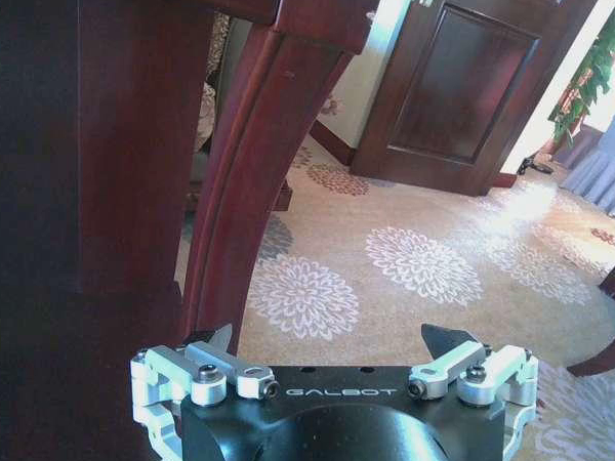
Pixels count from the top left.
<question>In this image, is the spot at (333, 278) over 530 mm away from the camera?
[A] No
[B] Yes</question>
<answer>B</answer>
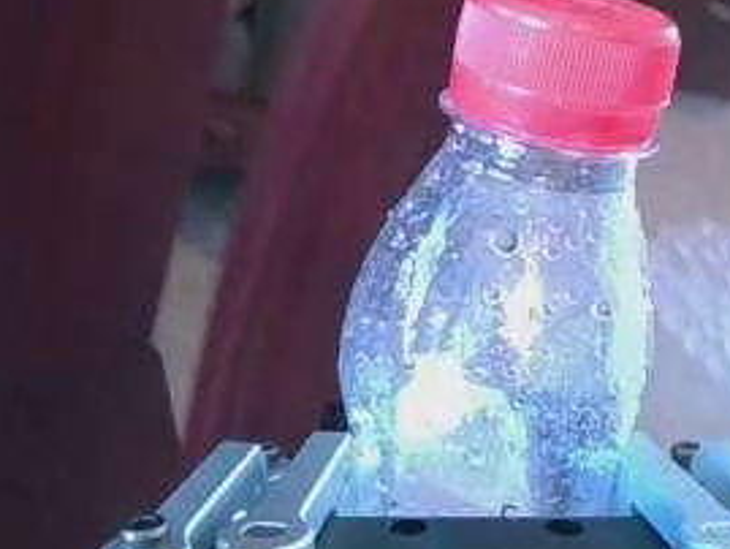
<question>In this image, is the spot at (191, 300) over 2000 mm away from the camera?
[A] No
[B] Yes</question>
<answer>A</answer>
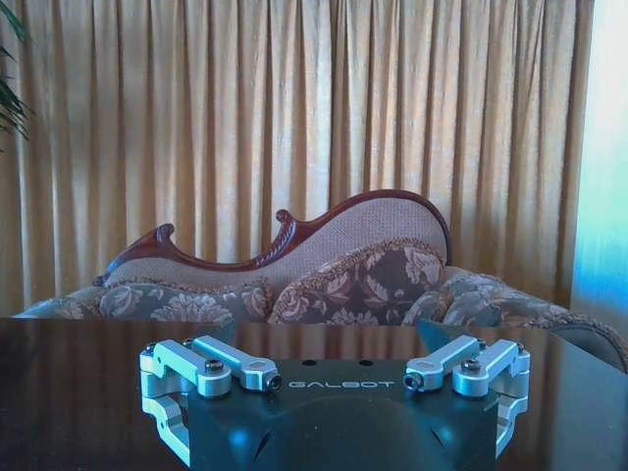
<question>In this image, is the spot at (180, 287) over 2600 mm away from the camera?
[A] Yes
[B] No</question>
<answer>B</answer>
